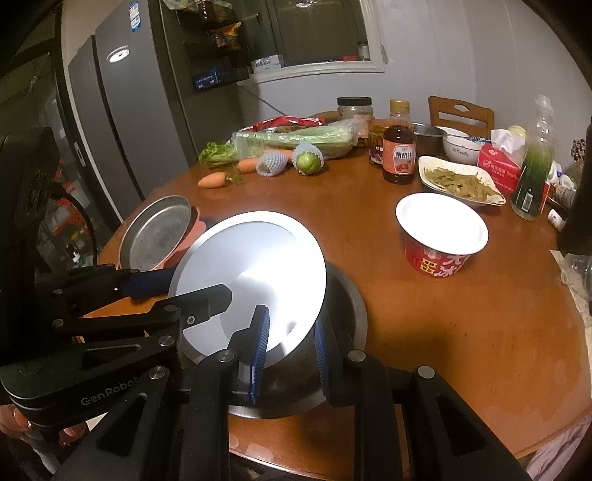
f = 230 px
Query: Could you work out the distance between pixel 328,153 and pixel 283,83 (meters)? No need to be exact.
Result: around 1.08 m
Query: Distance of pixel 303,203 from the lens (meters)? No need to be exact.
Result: around 0.36 m
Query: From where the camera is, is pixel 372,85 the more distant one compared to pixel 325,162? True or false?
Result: true
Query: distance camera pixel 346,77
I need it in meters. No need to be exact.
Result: around 1.03 m
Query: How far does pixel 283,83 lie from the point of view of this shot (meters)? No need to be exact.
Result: around 1.14 m
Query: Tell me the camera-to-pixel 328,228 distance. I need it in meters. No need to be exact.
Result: around 0.30 m
